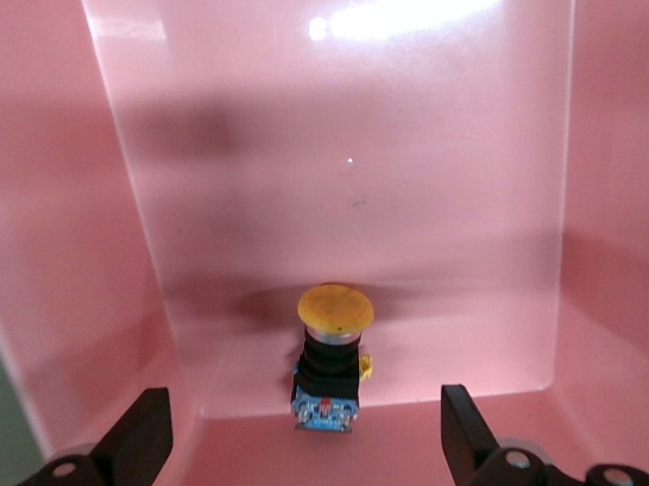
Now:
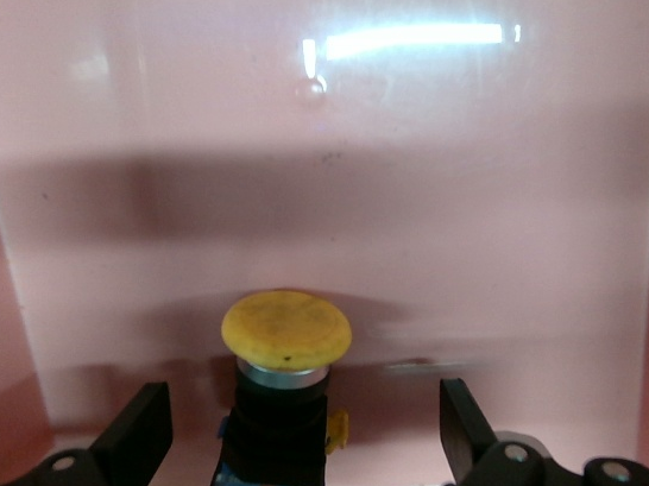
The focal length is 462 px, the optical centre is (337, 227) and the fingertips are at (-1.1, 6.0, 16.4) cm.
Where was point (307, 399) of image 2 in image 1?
[348, 350]
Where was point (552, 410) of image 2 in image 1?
[499, 345]
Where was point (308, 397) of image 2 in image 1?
[349, 349]
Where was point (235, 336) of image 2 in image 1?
[308, 316]
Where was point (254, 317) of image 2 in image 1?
[317, 304]
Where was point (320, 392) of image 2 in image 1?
[355, 346]
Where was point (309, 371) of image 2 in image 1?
[350, 334]
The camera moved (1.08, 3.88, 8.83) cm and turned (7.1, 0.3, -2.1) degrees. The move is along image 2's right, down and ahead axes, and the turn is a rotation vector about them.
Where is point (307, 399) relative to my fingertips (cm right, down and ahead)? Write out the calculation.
Same point in image 1: (348, 350)
Lens distortion: small
Corrected for the turn = (348, 350) rotated by (-7.1, -0.3, 2.1) degrees = (340, 414)
Shift in x = 340 - 307 = 33 px
Pixels from centre = 340 - 337 = 3 px
Depth = (focal length · move right - pixels from centre · move ahead) / shift = (462 · 1.08 - 3 · 8.83) / 33 = (498.96 - 26.49) / 33 = 472.47 / 33 = 14.3 cm
Right of the camera = (x - centre x) · depth / focal length = (307 - 337) · 14.3 / 462 = -0.9 cm
Down from the camera = (y - centre y) · depth / focal length = (399 - 227) · 14.3 / 462 = 5.3 cm
Offset = (right, down, depth) - fingertips = (-0.9, 5.3, 14.3) - (-1.1, 6.0, 16.4) = (0.2, -0.7, -2.1) cm
Between the fingers? yes
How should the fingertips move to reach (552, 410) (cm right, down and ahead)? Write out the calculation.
Same point in image 1: (499, 345)
Lens distortion: small
Corrected for the turn = (499, 345) rotated by (-7.1, -0.3, 2.1) degrees = (497, 414)
Shift in x = 497 - 552 = -55 px
Pixels from centre = 497 - 337 = 160 px
Depth = (focal length · move right - pixels from centre · move ahead) / shift = (462 · 1.08 - 160 · 8.83) / (-55) = (498.96 - 1412.8) / (-55) = -913.84 / (-55) = 16.6 cm
Right of the camera = (x - centre x) · depth / focal length = (552 - 337) · 16.6 / 462 = 7.7 cm
Down from the camera = (y - centre y) · depth / focal length = (410 - 227) · 16.6 / 462 = 6.6 cm
Offset = (right, down, depth) - fingertips = (7.7, 6.6, 16.6) - (-1.1, 6.0, 16.4) = (8.8, 0.6, 0.2) cm
Between the fingers? no
